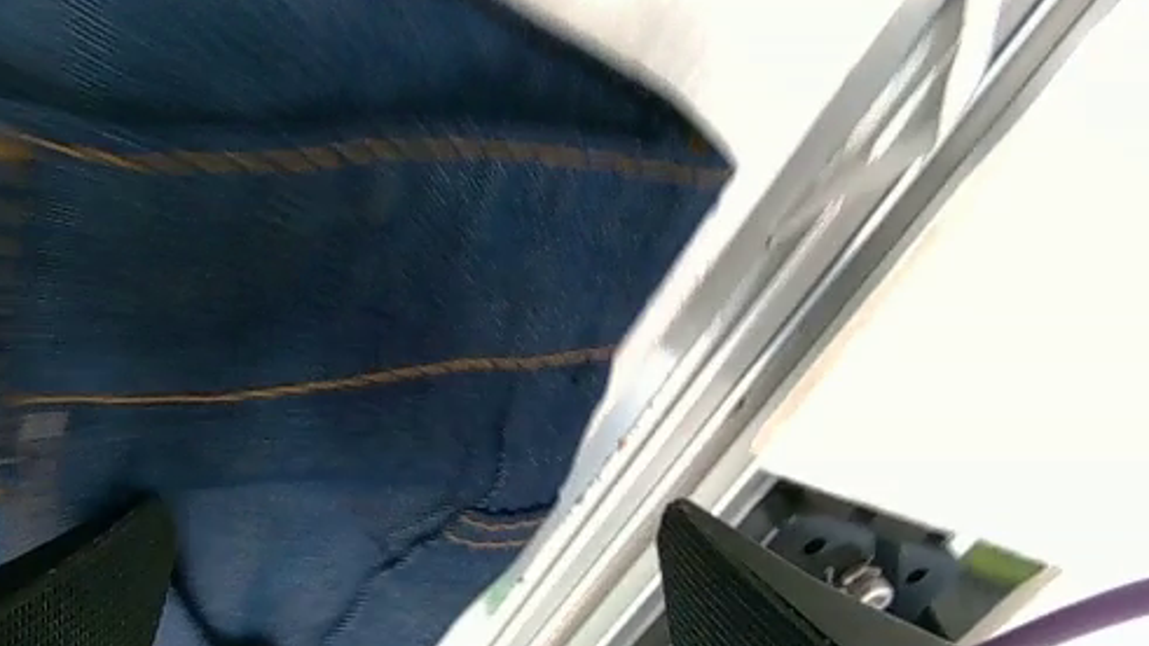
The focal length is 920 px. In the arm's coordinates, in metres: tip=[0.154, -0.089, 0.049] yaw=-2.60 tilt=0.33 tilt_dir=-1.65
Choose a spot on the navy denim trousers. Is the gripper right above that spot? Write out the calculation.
Navy denim trousers: at (125, 179)
Spot straight below the gripper: (390, 427)
Gap right in the image ≈ -0.037 m
Gap up in the image ≈ 0.050 m
Image right, in the arm's axes = (cos(yaw), sin(yaw)) = (cos(-2.60), sin(-2.60)) = (-0.857, -0.516)
Image up, in the arm's axes = (-sin(yaw), cos(yaw)) = (0.516, -0.857)
Move = gap right × image right + gap up × image up = -0.037 × (-0.857, -0.516) + 0.050 × (0.516, -0.857) = (0.058, -0.024) m
New position = tip + move = (0.154, -0.089) + (0.058, -0.024) = (0.212, -0.113) m
Length of the move = √(0.058² + (-0.024)²) = 0.063 m
Lined up (within 0.02 m)? 0.063 ≥ 0.02, so no
